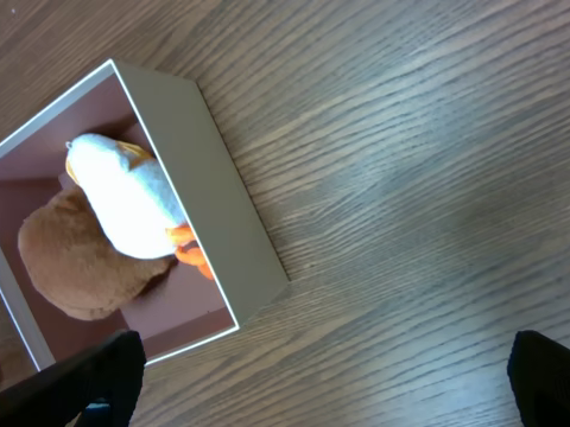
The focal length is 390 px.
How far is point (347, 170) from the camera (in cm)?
30.2
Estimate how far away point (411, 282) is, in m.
0.30
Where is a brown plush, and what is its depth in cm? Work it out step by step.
Location: (88, 278)
Opposite edges: (29, 217), (134, 297)
Size in the image = √((134 − 29)² + (297 − 217)²) = 132 px
Physical size ≈ 10.2 cm
Depth = focal length × physical size ÷ size in the image = 390 × 10.2 ÷ 132 = 30.1 cm
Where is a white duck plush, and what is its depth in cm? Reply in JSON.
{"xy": [116, 172], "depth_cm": 28.4}
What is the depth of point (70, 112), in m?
0.28
